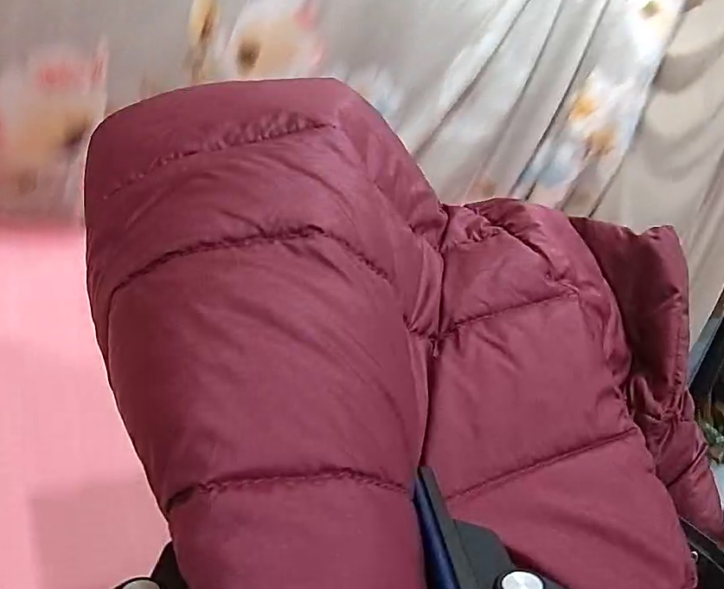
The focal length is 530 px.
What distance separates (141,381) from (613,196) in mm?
1023

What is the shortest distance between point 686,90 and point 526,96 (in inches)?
14.24

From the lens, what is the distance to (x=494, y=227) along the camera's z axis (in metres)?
0.206

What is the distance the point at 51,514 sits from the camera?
341 mm

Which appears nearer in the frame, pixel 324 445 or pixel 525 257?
pixel 324 445

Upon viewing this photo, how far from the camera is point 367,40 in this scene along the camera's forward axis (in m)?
0.746

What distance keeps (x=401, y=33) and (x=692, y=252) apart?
77.1 cm

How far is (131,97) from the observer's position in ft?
2.009

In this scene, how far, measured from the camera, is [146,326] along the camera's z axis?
107 millimetres

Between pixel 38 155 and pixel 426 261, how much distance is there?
2.081 feet

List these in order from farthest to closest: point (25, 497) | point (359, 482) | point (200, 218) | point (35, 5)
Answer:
point (35, 5)
point (25, 497)
point (200, 218)
point (359, 482)

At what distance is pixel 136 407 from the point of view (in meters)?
0.100

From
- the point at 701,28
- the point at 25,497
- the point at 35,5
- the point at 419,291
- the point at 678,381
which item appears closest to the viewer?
the point at 419,291

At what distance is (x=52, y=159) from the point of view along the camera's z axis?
1.996ft

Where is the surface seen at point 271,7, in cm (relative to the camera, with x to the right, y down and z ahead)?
(-11.6, -39.3, 64.4)

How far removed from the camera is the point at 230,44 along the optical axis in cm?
64.8

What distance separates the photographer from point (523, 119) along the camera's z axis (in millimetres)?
917

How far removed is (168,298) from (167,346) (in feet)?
0.038

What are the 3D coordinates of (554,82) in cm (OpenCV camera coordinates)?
(35.3, -39.3, 88.3)

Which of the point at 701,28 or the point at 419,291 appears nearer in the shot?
the point at 419,291

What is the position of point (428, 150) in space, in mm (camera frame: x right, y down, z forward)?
(117, -251, 901)

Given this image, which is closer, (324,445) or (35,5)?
(324,445)

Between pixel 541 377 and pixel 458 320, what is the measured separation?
3.0 cm
